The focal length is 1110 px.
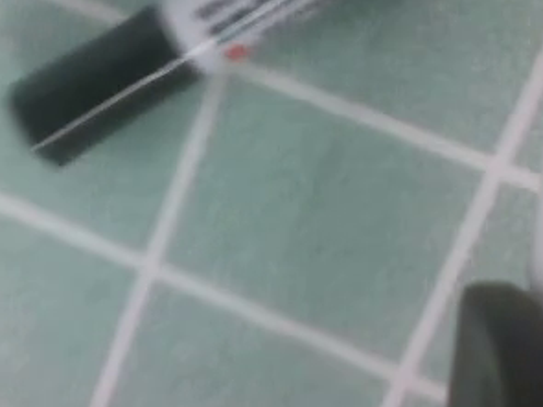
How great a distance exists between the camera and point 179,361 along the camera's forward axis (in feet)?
0.686

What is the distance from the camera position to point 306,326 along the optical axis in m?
0.204

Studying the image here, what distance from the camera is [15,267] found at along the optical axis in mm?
208

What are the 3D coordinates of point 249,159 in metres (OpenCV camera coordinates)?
(-0.004, -0.008, 0.197)

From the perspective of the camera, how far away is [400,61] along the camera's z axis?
7.45 inches

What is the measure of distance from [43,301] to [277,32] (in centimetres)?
7.0

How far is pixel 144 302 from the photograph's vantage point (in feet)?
0.679

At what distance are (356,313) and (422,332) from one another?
0.039 ft

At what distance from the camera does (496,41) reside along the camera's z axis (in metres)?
0.187

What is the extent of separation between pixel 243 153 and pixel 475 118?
0.040 meters

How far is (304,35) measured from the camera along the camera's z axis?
190 millimetres

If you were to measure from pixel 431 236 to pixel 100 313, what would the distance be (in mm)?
63

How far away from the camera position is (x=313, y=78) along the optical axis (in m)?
0.191

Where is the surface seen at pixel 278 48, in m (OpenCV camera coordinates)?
(0.001, -0.027, 0.191)

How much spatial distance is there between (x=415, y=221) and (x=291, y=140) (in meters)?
0.026

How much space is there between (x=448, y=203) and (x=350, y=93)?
0.025 m

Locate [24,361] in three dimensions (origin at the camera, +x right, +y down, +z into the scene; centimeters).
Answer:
(-4.8, 3.1, 21.3)

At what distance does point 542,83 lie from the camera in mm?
189
